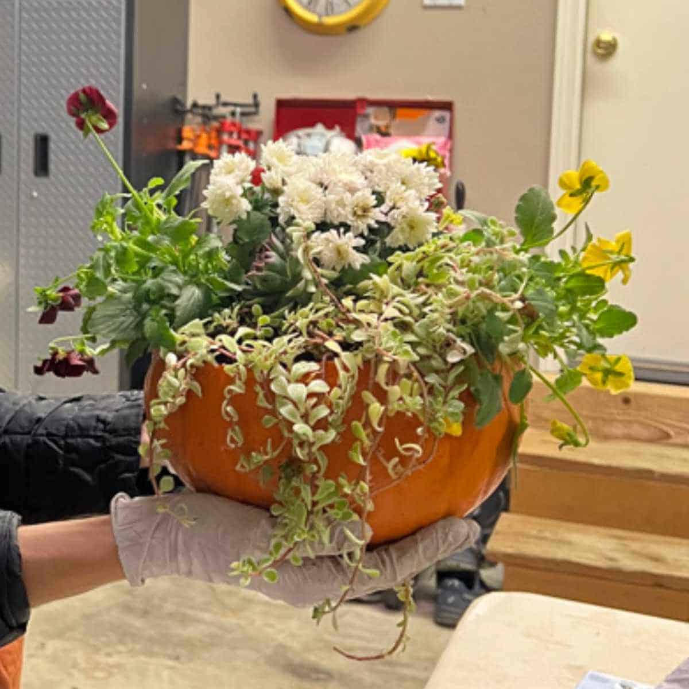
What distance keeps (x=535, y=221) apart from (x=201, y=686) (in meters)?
1.86

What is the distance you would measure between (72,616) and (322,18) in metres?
2.03

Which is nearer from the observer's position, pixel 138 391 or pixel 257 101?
pixel 138 391

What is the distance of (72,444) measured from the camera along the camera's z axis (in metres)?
1.30

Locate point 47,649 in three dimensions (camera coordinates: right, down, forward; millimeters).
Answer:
(-769, 790, 2463)

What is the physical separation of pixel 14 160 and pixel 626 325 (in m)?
2.82

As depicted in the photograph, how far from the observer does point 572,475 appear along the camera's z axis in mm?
2508

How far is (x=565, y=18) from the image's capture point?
117 inches

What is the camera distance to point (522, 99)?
306 cm

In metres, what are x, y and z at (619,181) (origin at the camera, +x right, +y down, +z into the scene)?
(0.88, -0.52, 3.03)

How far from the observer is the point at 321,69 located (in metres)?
3.23

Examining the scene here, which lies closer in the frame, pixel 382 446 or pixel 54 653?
pixel 382 446

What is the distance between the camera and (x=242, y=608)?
2.75 metres

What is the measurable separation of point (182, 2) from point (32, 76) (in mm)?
583

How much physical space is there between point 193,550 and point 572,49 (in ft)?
8.30

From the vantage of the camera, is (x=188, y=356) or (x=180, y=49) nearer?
(x=188, y=356)

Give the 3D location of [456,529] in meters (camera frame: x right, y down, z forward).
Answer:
(0.10, 0.16, 0.81)

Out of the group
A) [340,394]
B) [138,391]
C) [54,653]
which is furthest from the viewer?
[54,653]

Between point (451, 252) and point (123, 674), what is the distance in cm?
192

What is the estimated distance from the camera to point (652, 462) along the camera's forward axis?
2.47 meters

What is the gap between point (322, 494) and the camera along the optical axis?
2.35 feet

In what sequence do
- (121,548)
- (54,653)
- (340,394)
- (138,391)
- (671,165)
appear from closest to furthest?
(340,394) < (121,548) < (138,391) < (54,653) < (671,165)

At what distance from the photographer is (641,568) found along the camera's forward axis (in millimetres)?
2203
